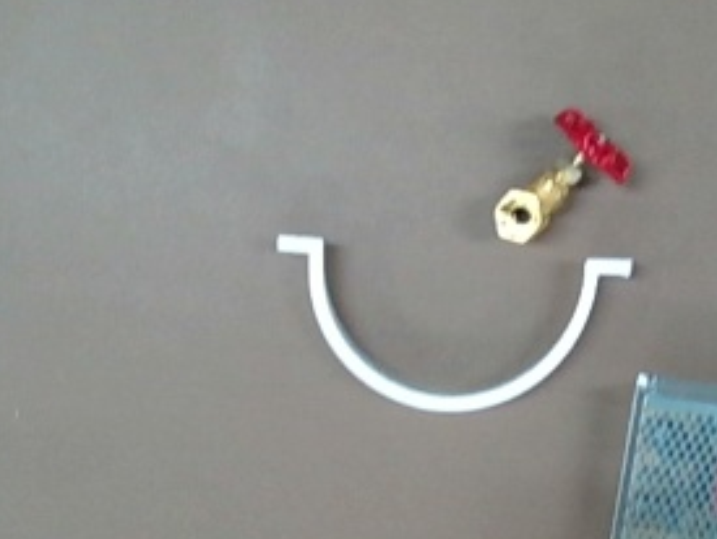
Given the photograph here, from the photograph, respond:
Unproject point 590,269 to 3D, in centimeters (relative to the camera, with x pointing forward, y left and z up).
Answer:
(54.9, -12.8, 0.0)

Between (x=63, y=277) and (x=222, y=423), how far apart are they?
4.98 inches

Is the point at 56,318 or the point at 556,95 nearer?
the point at 556,95

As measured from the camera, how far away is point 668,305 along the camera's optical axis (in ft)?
1.854

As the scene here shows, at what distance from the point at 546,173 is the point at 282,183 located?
0.153 m

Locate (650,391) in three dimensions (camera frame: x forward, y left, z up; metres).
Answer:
(0.536, -0.160, -0.067)

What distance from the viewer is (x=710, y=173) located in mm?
560

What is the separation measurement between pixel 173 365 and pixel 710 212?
12.79 inches

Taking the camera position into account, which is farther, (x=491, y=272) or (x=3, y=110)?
(x=3, y=110)

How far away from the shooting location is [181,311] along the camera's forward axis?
0.611 metres

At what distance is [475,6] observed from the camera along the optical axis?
580 millimetres

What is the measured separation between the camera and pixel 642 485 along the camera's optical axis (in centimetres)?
53.8

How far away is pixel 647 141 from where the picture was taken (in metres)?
0.566

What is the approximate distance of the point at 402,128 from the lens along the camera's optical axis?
0.588 meters

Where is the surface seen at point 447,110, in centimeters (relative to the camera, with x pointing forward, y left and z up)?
(58.4, -5.2, 8.9)

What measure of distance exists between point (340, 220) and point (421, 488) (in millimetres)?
164

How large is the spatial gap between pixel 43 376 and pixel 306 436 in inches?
6.39

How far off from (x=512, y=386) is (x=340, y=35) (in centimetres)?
22.0

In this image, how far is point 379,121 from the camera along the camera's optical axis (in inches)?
23.23

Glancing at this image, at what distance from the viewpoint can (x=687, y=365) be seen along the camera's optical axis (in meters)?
0.564

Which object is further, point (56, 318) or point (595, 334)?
point (56, 318)
